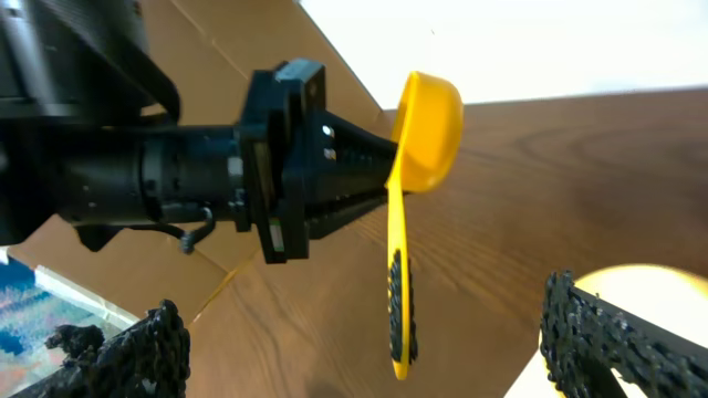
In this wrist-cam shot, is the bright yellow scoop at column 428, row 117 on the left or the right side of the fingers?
right

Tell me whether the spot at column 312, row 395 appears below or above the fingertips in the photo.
below

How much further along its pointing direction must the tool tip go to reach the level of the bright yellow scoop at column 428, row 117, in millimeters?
91 millimeters

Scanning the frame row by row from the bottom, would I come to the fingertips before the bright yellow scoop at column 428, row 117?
yes

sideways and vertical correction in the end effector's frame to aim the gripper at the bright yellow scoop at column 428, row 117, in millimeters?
right by 35 millimeters, then up by 37 millimeters

